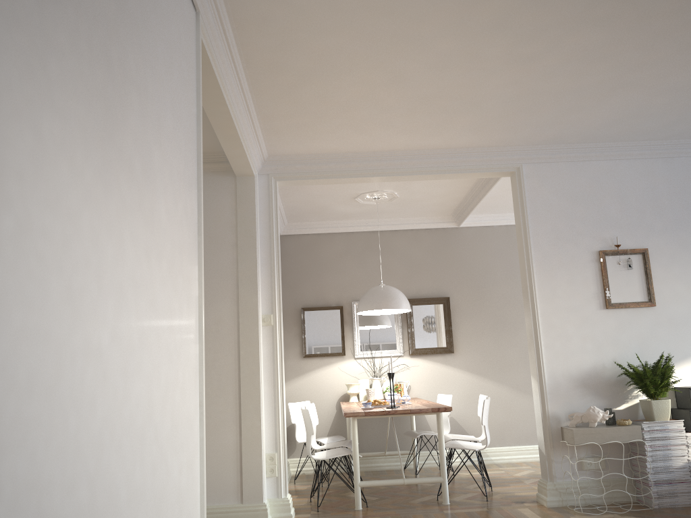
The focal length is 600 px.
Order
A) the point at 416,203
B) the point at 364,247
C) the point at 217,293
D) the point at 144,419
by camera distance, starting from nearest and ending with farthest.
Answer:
the point at 144,419 < the point at 217,293 < the point at 416,203 < the point at 364,247

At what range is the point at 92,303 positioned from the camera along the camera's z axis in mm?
1349

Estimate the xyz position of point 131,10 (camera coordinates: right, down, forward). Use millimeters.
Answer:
(-621, -750, 1739)

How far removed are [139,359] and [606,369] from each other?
3979 mm

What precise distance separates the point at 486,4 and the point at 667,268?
2.95 m

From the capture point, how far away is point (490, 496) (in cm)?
488

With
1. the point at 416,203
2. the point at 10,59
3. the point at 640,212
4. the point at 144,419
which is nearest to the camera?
the point at 10,59

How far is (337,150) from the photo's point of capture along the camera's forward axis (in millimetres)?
4717

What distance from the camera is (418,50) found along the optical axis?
3308 mm

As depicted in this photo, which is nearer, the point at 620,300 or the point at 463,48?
the point at 463,48

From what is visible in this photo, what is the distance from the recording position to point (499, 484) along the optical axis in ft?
17.6

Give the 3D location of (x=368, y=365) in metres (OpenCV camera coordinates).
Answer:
(0.25, 1.08, 6.70)

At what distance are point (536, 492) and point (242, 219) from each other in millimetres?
3280

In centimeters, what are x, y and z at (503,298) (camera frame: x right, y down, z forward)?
(181, 34, 687)

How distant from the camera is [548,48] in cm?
337

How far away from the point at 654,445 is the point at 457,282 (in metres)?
2.97

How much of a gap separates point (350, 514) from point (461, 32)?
3.43 m

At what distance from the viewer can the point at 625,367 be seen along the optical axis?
183 inches

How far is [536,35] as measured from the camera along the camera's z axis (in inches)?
127

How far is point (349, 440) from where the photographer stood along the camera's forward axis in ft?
18.6

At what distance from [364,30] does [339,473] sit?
189 inches

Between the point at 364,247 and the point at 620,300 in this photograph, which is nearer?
the point at 620,300

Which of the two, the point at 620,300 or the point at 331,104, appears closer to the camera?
the point at 331,104
